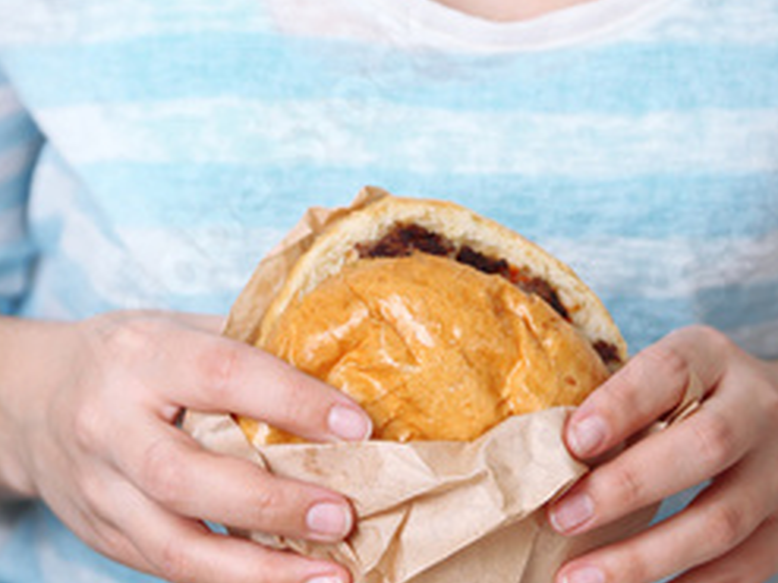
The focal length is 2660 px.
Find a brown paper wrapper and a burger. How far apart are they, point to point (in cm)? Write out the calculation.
Brown paper wrapper: pixel (426, 562), depth ≈ 79.8 cm
Burger: pixel (436, 323), depth ≈ 81.4 cm
Gap across the image ≈ 7.3 cm
Depth gap = 81.4 - 79.8 = 1.6 cm
Total distance = sqrt(gap across the image^2 + depth gap^2) = sqrt(7.3^2 + 1.6^2) = 7.5 cm
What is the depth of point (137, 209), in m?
1.008
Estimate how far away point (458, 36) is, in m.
0.985
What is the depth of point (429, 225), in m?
0.849
